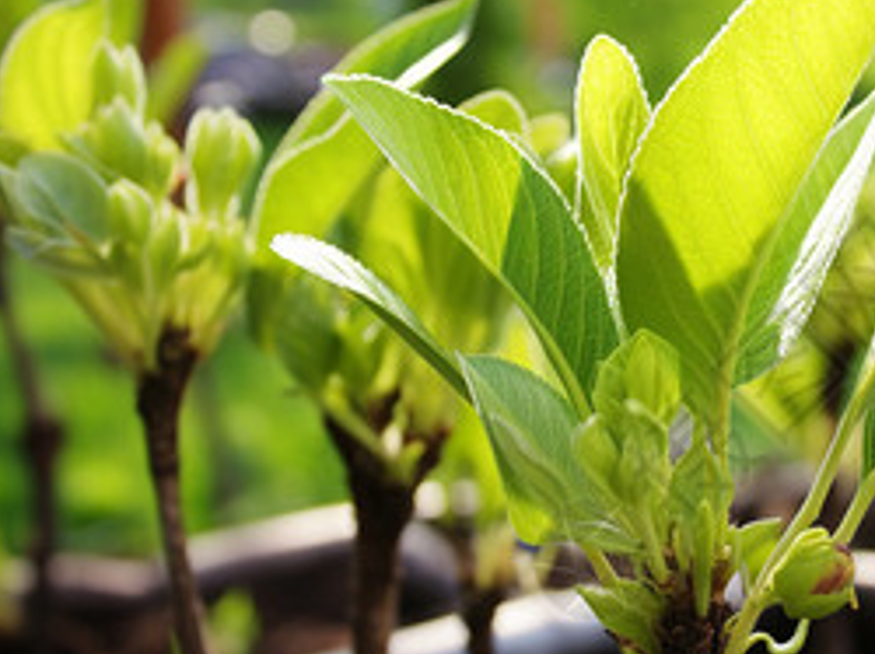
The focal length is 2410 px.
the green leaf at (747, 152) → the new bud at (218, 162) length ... 13.9 centimetres
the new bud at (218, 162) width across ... 1.4 centimetres
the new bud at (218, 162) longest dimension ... 2.3 centimetres
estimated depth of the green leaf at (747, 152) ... 41.5 centimetres
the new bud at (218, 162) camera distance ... 50.1 centimetres
